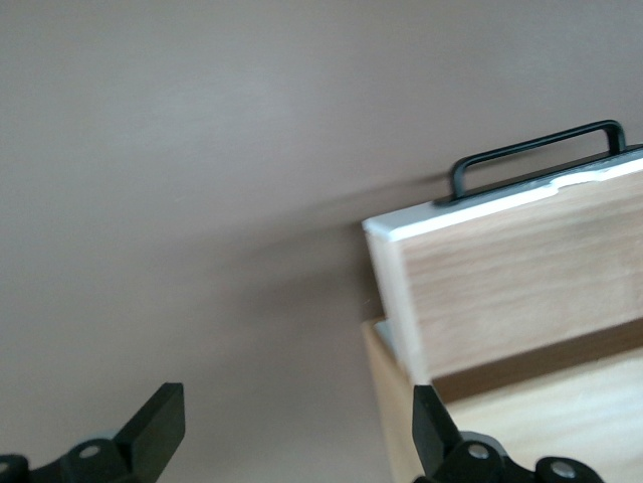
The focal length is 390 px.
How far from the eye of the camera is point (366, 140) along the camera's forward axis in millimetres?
459

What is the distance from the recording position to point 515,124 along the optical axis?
1.589 ft

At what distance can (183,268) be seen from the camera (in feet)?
1.494

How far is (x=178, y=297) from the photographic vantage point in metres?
0.461

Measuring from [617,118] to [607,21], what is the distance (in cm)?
11.8

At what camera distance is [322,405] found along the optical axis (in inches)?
20.37

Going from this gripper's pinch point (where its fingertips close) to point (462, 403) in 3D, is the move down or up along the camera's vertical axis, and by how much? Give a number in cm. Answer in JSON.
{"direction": "down", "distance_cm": 6.9}

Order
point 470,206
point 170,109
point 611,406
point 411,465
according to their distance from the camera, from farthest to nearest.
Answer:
point 170,109, point 411,465, point 611,406, point 470,206

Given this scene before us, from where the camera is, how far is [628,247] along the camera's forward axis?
1.317 ft

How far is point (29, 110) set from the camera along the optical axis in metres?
0.398

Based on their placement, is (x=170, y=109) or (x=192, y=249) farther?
(x=192, y=249)

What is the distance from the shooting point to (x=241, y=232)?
0.458m

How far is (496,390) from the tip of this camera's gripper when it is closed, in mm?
240

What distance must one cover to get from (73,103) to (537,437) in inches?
21.68

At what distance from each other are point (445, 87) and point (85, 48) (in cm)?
39.4

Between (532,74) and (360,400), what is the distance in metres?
0.471

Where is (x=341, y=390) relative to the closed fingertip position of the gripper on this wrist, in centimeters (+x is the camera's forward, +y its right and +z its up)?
(35.4, 3.2, -13.1)

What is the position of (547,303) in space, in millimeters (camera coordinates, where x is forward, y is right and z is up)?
(404, 232, -60)

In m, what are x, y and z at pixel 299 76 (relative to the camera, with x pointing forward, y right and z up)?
(0.433, -0.028, 0.188)

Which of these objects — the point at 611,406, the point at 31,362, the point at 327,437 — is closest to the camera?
the point at 611,406

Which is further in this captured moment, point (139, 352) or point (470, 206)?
point (139, 352)

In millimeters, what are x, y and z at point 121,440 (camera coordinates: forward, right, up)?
(115, -61, -58)

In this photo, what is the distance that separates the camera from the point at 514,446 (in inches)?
13.08

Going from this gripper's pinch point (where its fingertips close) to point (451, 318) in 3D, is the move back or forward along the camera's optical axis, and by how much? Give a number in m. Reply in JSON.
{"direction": "forward", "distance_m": 0.231}

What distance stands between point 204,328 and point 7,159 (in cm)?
27.5

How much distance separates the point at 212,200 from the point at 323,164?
134mm

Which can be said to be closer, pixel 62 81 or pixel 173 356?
pixel 62 81
